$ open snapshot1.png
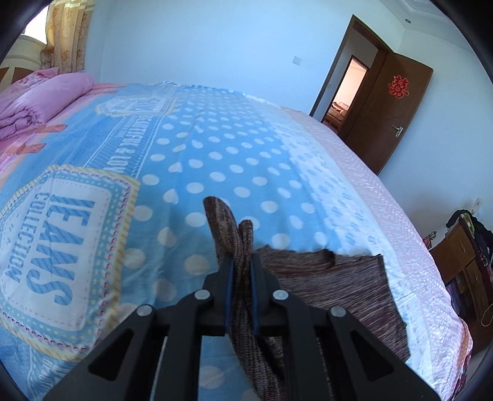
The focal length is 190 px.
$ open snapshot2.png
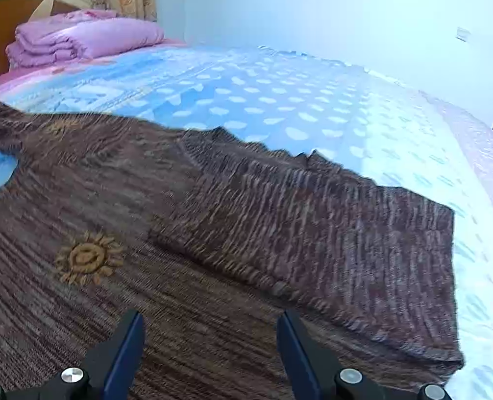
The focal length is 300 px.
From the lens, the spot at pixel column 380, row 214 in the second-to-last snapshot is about 18.9 inches away.
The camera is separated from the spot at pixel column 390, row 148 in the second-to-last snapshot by 65.9 inches.
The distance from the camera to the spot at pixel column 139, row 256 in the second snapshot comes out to 7.5 inches.
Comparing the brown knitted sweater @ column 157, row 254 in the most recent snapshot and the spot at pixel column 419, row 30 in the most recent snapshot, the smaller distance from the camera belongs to the brown knitted sweater @ column 157, row 254 in the most recent snapshot.
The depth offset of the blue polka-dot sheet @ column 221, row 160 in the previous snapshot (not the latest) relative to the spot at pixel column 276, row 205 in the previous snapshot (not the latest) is 2.3 inches.
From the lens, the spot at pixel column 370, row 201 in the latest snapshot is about 10.0 inches away.
